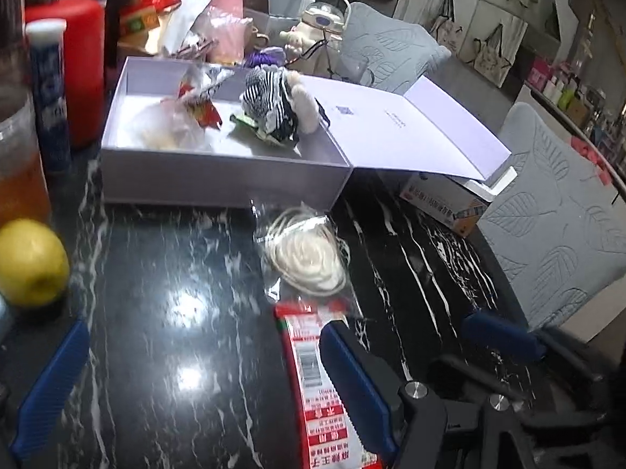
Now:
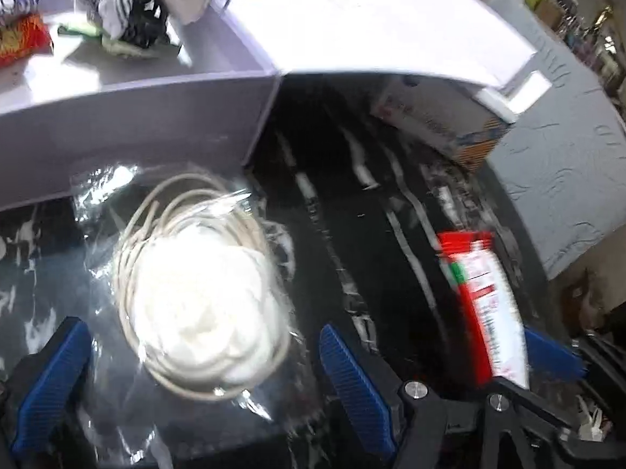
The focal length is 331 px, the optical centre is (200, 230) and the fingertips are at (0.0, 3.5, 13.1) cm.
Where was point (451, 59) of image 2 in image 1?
[452, 163]
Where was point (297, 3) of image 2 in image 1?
[364, 127]
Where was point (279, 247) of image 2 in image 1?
[343, 250]
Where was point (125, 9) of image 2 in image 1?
[280, 119]
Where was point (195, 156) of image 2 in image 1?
[307, 201]
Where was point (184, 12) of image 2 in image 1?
[308, 127]
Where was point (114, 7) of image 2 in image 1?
[275, 117]
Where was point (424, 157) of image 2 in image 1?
[430, 225]
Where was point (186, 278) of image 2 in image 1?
[304, 245]
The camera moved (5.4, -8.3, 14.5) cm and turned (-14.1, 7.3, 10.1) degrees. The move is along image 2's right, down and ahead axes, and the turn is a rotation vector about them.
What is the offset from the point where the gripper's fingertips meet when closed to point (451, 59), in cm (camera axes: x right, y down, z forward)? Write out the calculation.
Match in image 1: (452, 163)
Lens distortion: too large to triangulate
Depth by eye ≈ 16.4 cm
Right of the camera ≈ 18.3 cm
Down from the camera ≈ -12.5 cm
Offset = (right, down, depth) - fingertips = (18.3, -12.5, 16.4) - (0.0, 3.5, 13.1) = (18.3, -16.0, 3.3) cm
Between the fingers? no
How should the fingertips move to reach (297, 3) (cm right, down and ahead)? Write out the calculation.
Match in image 1: (364, 127)
Lens distortion: too large to triangulate
Depth by eye ≈ 16.1 cm
Right of the camera ≈ 6.0 cm
Down from the camera ≈ -14.0 cm
Offset = (right, down, depth) - fingertips = (6.0, -14.0, 16.1) - (0.0, 3.5, 13.1) = (6.0, -17.5, 3.0) cm
Between the fingers? no
